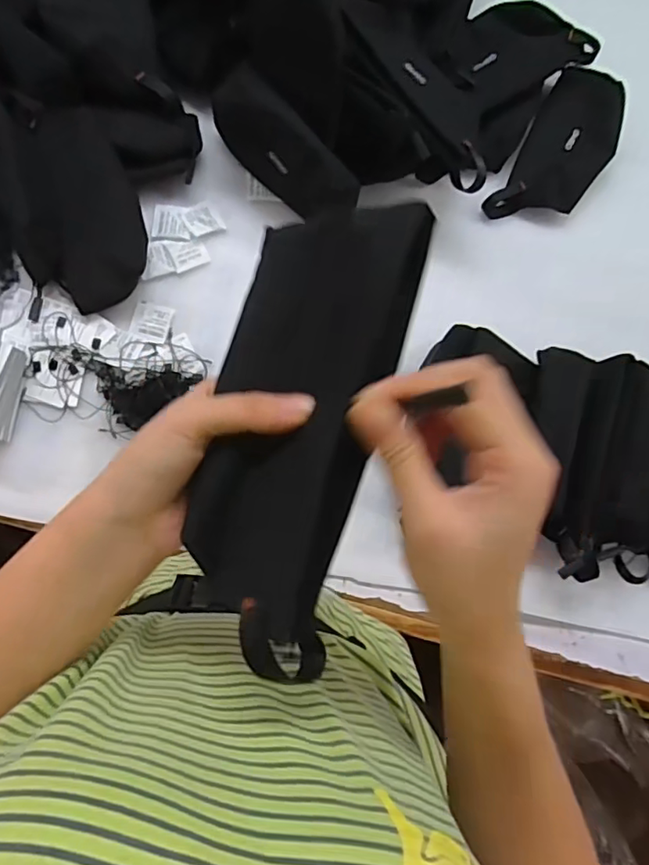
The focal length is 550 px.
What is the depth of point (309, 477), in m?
0.236
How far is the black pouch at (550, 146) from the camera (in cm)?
63.0
